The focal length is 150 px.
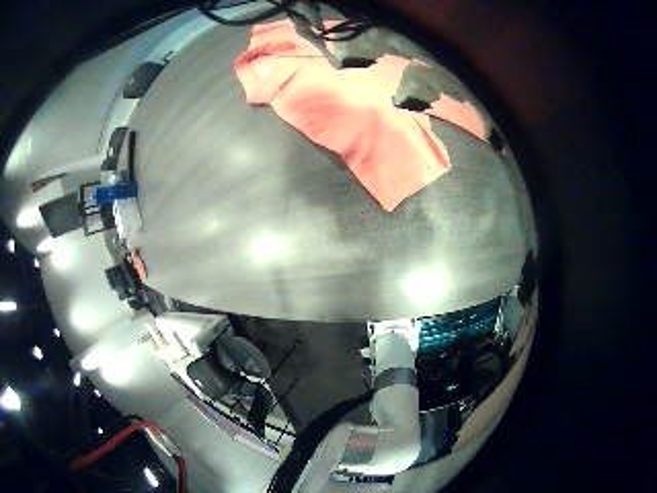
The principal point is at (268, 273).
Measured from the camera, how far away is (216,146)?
26.9cm

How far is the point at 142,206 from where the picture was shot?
546mm

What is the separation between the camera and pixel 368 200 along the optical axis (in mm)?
185

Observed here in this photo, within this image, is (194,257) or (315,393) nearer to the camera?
(194,257)

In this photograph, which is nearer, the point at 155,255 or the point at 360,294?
the point at 360,294

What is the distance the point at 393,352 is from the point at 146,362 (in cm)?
481.9

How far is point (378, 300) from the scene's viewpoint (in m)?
0.226

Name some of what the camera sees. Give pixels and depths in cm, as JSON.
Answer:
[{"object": "table", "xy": [267, 247], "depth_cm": 30.0}]

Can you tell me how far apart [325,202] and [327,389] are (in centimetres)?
208.3

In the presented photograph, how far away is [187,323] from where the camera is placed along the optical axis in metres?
1.621

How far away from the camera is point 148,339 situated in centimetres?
323.3

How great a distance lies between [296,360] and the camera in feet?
5.111

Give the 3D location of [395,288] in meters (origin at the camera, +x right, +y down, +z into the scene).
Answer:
(0.209, 0.025, 0.205)

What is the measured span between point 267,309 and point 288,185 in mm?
266

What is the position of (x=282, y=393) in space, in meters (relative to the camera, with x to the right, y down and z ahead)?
(0.234, 1.879, 2.013)

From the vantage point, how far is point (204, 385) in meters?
1.072

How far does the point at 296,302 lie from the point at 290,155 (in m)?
0.277

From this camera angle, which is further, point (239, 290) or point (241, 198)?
point (239, 290)
